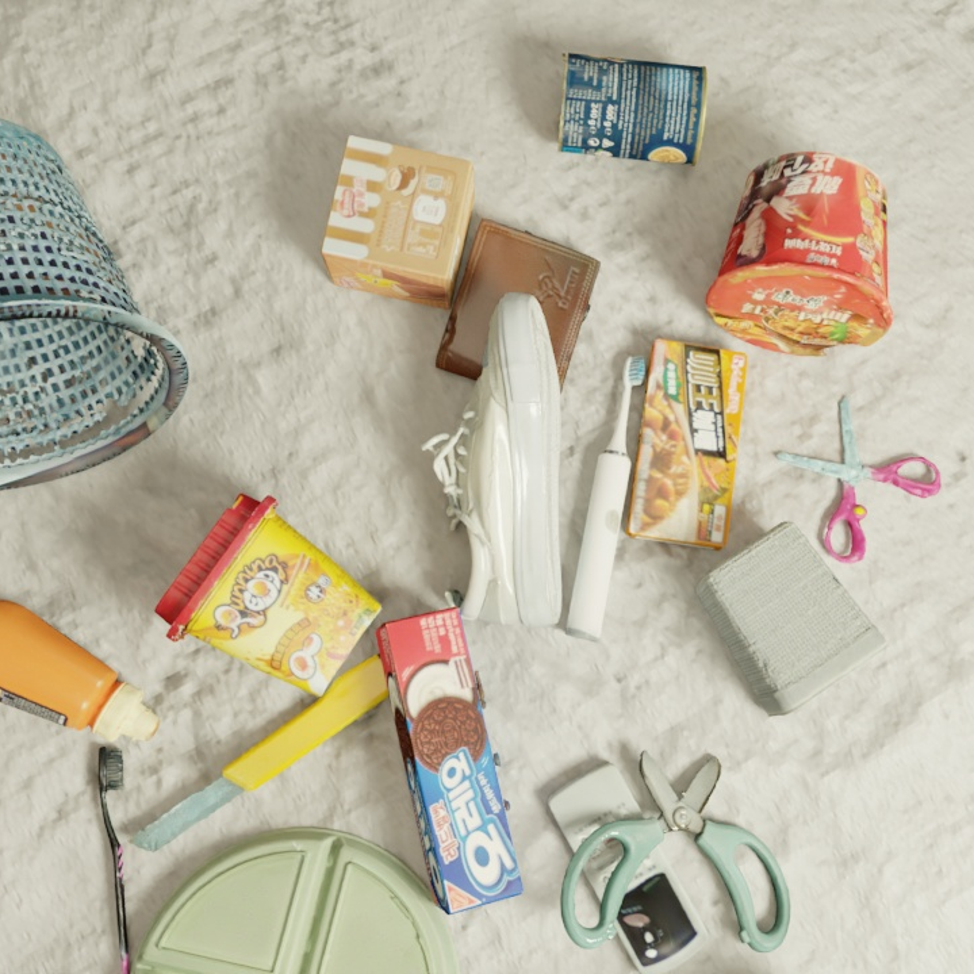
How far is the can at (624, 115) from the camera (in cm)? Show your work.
Endpoints: (563, 102), (704, 116)
Real size ≈ 11.0 cm
Size in pixels = sqrt((704 - 563)^2 + (116 - 102)^2) = 142 px
Focal length ≈ 1240 px
Distance from the camera = focal length * real size / size in pixels = 1240 * 11.0 / 142 = 96.1 cm
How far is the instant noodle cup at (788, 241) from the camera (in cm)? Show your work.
Endpoints: (799, 152), (799, 355)
Real size ≈ 15.2 cm
Size in pixels = 355 - 152 = 203 px
Distance from the camera = focal length * real size / size in pixels = 1240 * 15.2 / 203 = 92.8 cm
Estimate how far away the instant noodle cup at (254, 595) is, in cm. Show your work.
Endpoints: (197, 550), (347, 659)
Real size ≈ 13.0 cm
Size in pixels = sqrt((347 - 197)^2 + (659 - 550)^2) = 185 px
Distance from the camera = focal length * real size / size in pixels = 1240 * 13.0 / 185 = 87.1 cm
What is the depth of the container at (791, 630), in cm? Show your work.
Endpoints: (735, 555), (830, 684)
Real size ≈ 11.7 cm
Size in pixels = sqrt((830 - 735)^2 + (684 - 555)^2) = 160 px
Distance from the camera = focal length * real size / size in pixels = 1240 * 11.7 / 160 = 90.7 cm
